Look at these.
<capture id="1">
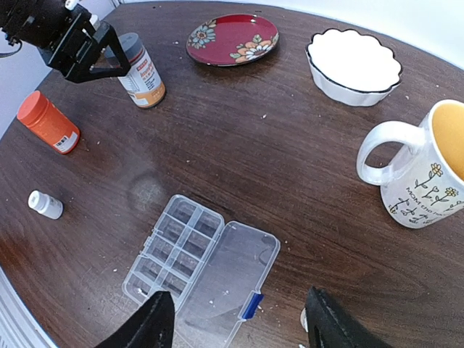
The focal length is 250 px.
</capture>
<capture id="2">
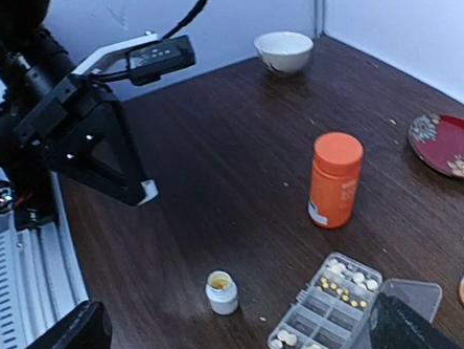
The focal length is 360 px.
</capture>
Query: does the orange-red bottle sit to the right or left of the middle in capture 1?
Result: Left.
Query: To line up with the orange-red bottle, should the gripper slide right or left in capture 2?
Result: Right.
